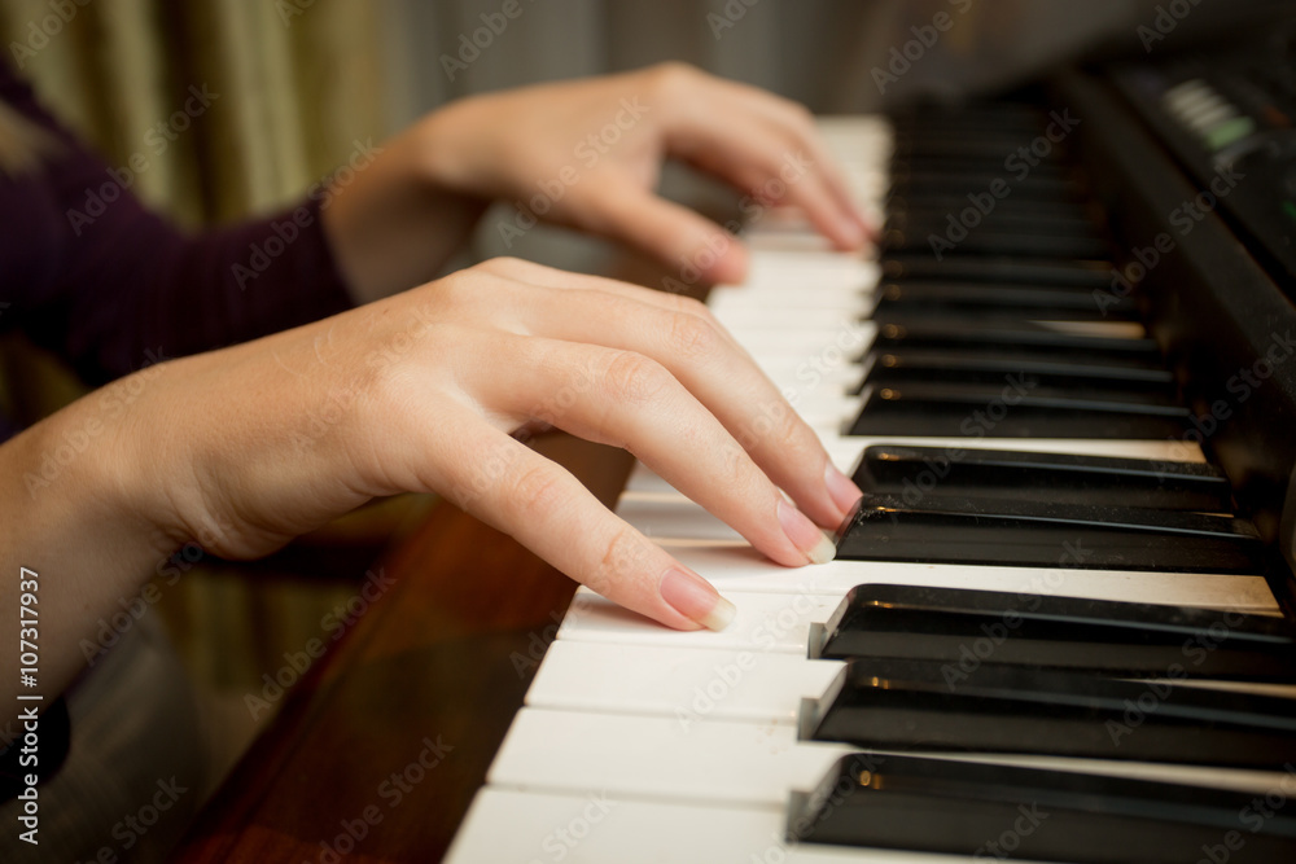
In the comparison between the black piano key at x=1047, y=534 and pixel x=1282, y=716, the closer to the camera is pixel x=1282, y=716.
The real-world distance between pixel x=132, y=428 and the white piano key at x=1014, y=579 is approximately 19 cm.
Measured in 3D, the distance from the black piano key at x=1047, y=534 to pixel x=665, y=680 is 9 cm.
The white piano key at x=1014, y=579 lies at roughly 26 cm from the camera.
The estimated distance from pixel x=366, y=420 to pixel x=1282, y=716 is 18 cm.
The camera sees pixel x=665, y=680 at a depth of 25 cm.
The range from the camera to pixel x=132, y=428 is 28 cm.
